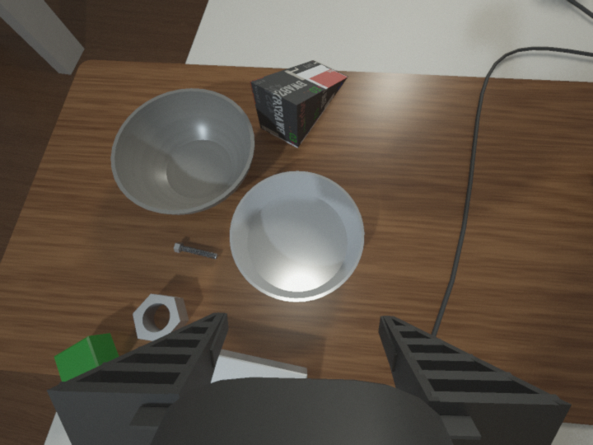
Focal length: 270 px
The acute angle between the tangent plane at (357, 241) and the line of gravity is 14 degrees.
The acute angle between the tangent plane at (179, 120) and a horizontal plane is 55 degrees.
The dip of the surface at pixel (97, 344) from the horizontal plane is 90 degrees.
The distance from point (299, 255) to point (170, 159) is 6.0 in.
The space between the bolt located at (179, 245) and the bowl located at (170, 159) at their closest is 1.1 in.
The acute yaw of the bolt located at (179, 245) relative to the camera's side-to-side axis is 14 degrees.
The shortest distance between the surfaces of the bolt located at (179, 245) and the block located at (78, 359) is 3.1 in.
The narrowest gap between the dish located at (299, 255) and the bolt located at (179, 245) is 0.9 in.
